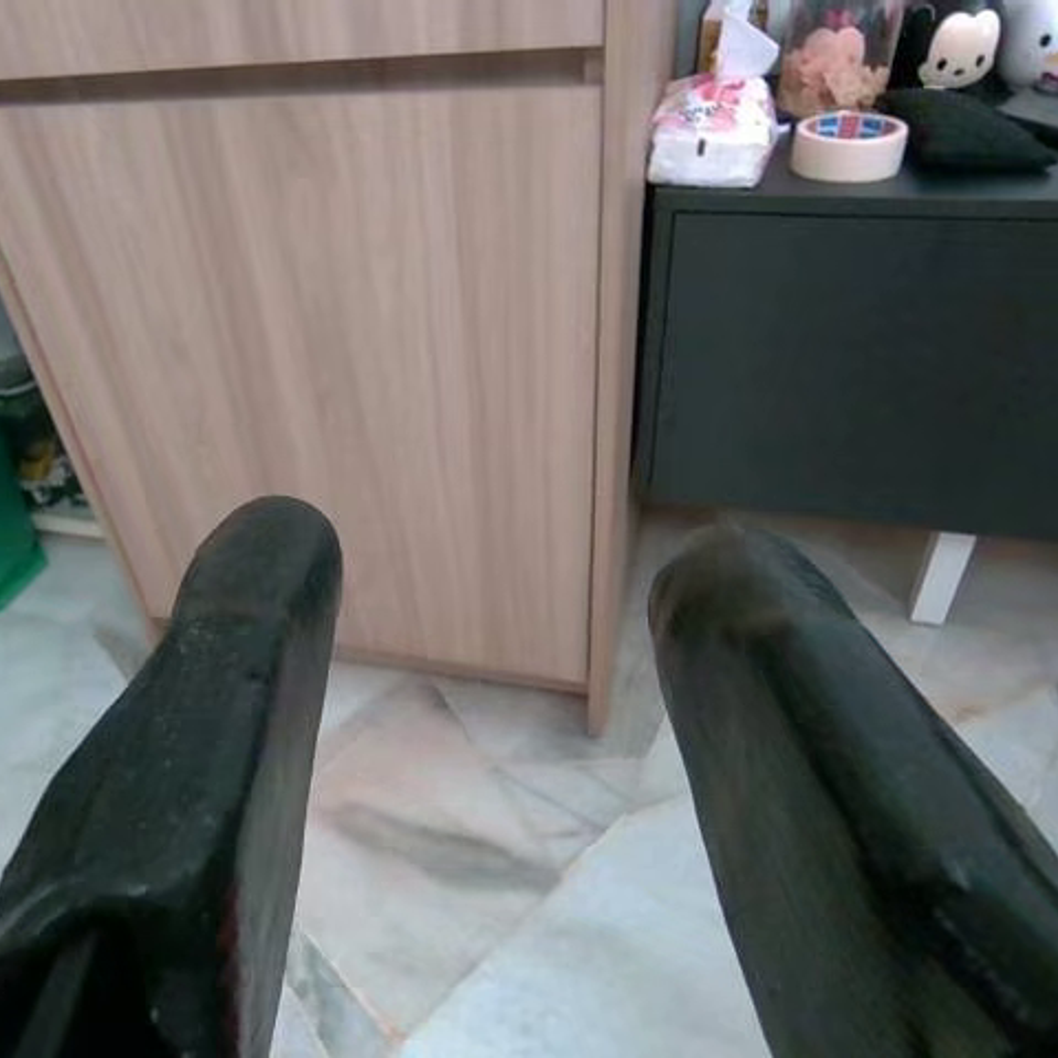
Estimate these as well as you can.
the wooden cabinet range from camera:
29.3 inches.
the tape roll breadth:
3.5 inches.
